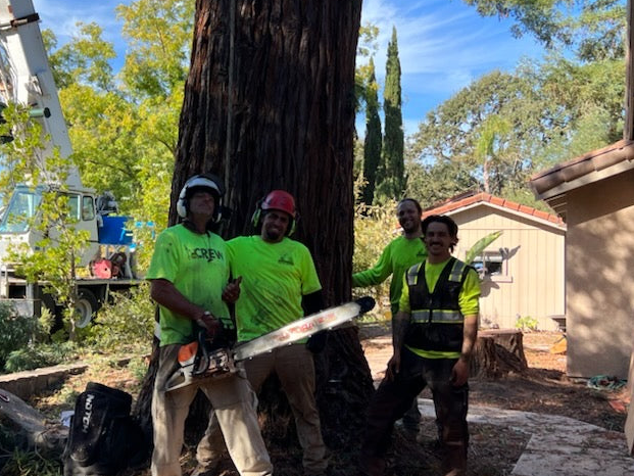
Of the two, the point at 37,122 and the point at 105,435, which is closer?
the point at 105,435

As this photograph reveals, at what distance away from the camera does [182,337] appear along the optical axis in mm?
4626

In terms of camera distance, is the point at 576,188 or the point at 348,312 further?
the point at 576,188

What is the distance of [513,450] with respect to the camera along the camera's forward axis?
21.8 ft

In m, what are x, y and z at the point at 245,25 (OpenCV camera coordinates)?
(-0.49, -1.46, 5.31)

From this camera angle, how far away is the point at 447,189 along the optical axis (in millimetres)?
53757

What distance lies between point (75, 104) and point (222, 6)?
875 inches

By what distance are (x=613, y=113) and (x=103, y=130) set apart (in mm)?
17575

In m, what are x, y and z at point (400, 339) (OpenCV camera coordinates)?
(0.56, 0.69, 5.33)

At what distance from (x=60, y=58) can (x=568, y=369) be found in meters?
24.1

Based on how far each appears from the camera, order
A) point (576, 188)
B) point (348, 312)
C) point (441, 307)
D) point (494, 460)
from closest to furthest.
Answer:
point (348, 312)
point (441, 307)
point (494, 460)
point (576, 188)

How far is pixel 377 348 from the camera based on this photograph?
46.0 ft

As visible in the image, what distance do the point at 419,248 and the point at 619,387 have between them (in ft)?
19.4

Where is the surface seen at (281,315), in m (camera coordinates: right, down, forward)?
(-0.23, 0.48, 4.85)

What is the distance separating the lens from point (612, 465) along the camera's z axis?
6.36 meters

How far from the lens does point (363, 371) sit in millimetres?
5749

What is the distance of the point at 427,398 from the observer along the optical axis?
9216mm

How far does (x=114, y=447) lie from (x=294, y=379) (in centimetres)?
134

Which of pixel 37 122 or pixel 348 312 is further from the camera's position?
pixel 37 122

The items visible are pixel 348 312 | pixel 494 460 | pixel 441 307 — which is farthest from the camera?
pixel 494 460

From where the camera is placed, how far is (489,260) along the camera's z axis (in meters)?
20.4

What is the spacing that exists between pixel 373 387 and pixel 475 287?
124cm

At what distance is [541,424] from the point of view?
7.95 meters
